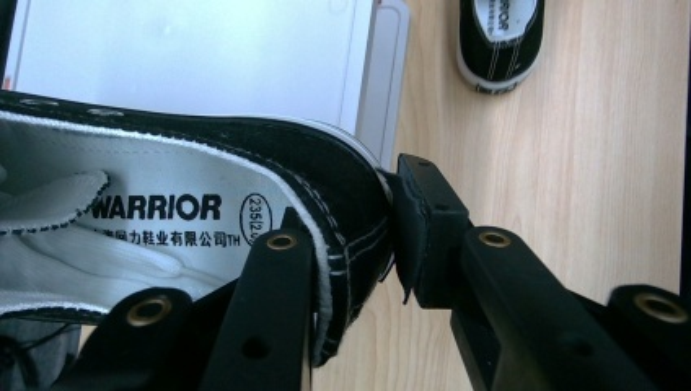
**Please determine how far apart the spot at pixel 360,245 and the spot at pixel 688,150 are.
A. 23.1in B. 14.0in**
B

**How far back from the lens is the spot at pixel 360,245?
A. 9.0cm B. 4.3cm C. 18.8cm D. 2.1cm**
A

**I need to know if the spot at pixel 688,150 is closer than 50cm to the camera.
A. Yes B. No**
A

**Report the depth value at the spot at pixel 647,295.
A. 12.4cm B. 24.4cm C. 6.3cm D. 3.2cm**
C

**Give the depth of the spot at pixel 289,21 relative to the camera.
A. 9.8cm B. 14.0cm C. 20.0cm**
C

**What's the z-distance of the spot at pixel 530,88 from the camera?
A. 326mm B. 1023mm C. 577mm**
A

